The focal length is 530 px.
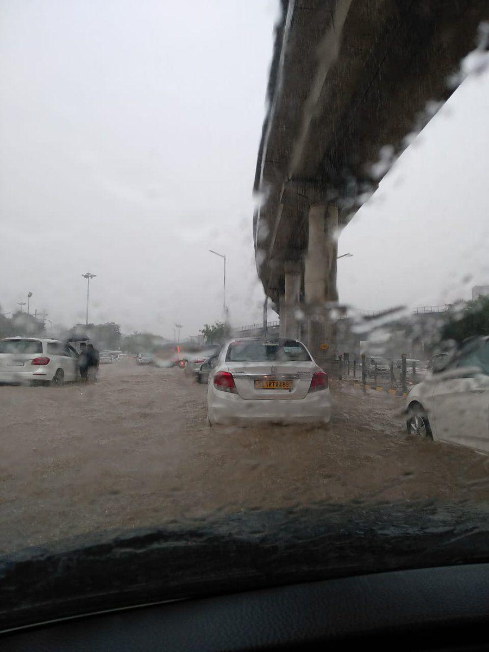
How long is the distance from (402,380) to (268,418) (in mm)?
5768

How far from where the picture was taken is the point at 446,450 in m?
4.97

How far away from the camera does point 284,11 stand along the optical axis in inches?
383

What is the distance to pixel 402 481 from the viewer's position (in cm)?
427

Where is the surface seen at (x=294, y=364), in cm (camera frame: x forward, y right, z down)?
(650, 62, 47)

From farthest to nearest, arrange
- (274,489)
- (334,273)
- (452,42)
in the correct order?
(334,273) > (452,42) > (274,489)

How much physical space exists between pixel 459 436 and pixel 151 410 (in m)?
6.13

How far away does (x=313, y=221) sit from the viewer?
19797 mm

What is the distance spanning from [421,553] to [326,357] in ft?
59.4

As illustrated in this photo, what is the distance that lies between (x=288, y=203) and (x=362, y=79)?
27.0ft

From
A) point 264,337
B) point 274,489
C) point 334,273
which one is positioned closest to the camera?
point 274,489

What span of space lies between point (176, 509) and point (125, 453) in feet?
8.23

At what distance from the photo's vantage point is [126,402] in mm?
10648

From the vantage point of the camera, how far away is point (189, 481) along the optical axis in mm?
4500

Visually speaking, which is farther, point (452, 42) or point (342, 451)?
point (452, 42)

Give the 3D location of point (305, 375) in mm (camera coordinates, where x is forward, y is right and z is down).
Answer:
(6395, 730, 599)

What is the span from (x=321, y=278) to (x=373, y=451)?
47.1 ft

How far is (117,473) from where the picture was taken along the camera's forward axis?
192 inches

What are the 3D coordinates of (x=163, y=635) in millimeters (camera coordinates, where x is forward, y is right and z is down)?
(1614, -247, 943)

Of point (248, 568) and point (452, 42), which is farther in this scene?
point (452, 42)

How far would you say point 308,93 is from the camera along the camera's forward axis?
1205 centimetres

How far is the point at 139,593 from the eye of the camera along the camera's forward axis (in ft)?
5.87

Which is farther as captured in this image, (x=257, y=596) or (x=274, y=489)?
(x=274, y=489)
